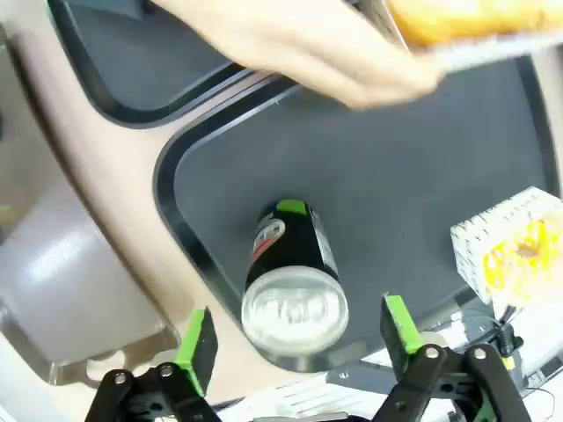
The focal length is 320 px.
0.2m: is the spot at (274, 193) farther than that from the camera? yes
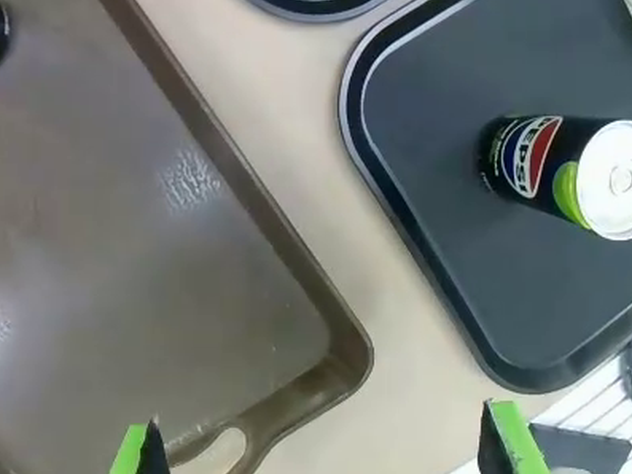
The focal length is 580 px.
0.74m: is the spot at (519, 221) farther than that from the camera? no
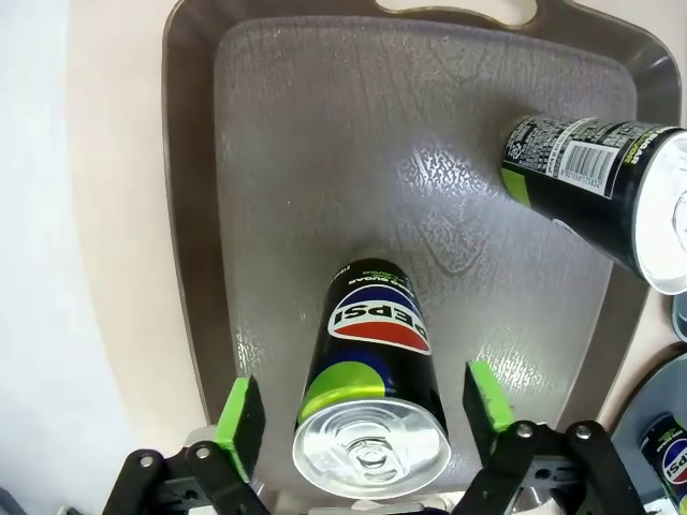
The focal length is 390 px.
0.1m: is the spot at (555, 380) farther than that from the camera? yes
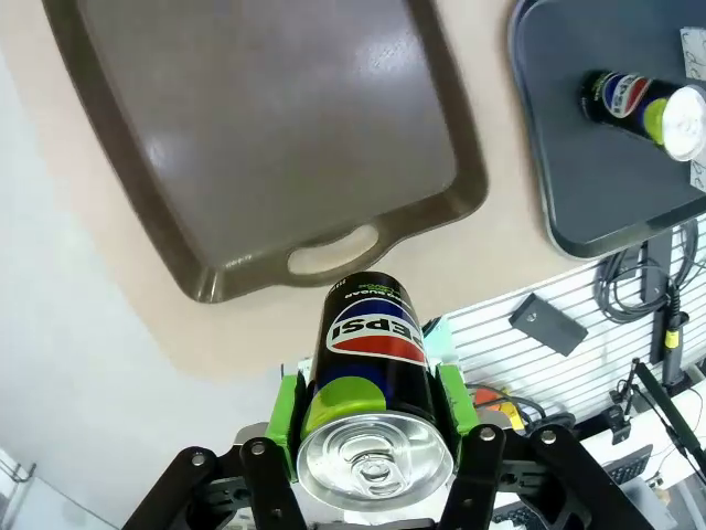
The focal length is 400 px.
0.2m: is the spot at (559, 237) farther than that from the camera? yes
